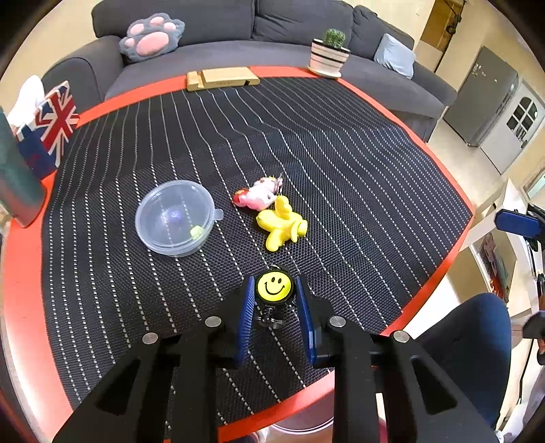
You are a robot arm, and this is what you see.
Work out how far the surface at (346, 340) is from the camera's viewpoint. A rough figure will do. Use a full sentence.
From where the picture was taken, the surface at (346, 340) is about 0.07 m away.
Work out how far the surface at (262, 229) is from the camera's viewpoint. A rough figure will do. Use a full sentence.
From where the picture was taken, the surface at (262, 229) is about 0.17 m away.
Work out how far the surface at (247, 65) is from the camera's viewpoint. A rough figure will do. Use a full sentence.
From where the picture was taken, the surface at (247, 65) is about 0.48 m away.
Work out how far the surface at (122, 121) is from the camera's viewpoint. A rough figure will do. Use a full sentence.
From where the picture was taken, the surface at (122, 121) is about 0.22 m away.
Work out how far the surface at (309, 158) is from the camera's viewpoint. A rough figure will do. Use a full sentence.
From where the picture was taken, the surface at (309, 158) is about 0.22 m away.
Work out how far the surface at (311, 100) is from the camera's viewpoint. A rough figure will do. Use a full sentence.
From where the picture was taken, the surface at (311, 100) is about 0.31 m away.
